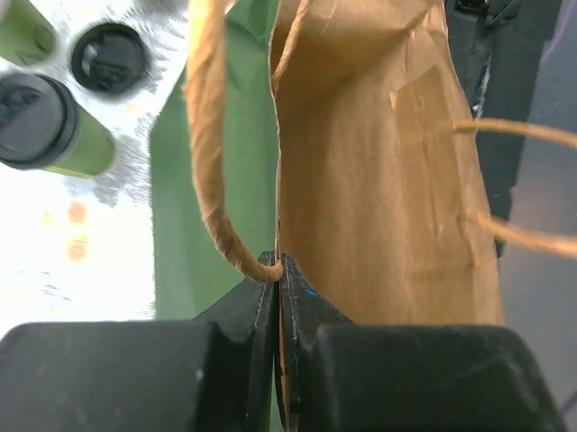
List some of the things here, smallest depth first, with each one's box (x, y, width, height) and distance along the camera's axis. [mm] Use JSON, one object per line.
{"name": "green jar", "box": [0, 73, 115, 105], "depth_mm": 306}
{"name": "black round lid", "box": [0, 73, 78, 96], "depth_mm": 307}
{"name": "green jar", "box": [0, 0, 57, 66], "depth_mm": 385}
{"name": "black round lid", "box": [71, 23, 76, 71], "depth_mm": 426}

